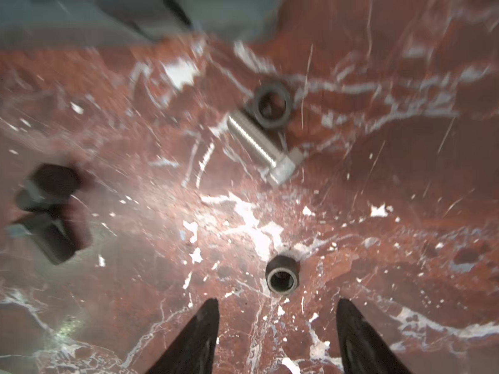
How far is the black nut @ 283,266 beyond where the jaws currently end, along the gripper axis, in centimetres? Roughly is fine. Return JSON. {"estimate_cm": 5}
